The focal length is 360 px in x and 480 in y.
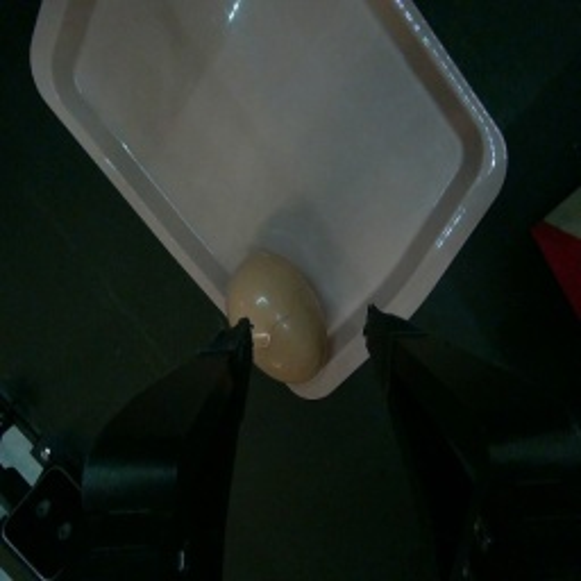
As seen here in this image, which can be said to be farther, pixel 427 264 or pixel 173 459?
pixel 427 264

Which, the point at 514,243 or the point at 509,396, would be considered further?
the point at 514,243

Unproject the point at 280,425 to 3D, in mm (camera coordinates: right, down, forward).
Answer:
(-8, 65, 226)

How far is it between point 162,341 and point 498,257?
0.658ft

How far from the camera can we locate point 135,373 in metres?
0.23

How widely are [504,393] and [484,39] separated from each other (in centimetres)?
15.0

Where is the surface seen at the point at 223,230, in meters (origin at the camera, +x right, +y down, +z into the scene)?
(-0.040, -0.025, 0.206)

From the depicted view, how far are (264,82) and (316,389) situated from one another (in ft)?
0.44

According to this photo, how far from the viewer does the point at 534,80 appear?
0.17m

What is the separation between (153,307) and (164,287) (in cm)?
1.3

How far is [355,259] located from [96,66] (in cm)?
16.6

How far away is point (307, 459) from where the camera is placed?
228 millimetres

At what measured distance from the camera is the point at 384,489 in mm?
225

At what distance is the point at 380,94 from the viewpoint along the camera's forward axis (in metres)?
0.18

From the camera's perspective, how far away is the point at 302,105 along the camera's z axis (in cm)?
18.8

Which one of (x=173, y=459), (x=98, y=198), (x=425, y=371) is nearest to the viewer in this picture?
(x=173, y=459)

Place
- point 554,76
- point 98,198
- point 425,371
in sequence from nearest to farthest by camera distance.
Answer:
point 425,371 → point 554,76 → point 98,198

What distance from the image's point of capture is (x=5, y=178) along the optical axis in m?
0.22

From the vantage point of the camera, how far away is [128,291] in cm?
22.2

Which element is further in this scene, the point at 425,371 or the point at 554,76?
the point at 554,76

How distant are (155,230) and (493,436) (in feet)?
0.60

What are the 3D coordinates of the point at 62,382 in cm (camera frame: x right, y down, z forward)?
(-15.7, 4.8, 24.1)

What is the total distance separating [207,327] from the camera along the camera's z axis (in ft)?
0.72
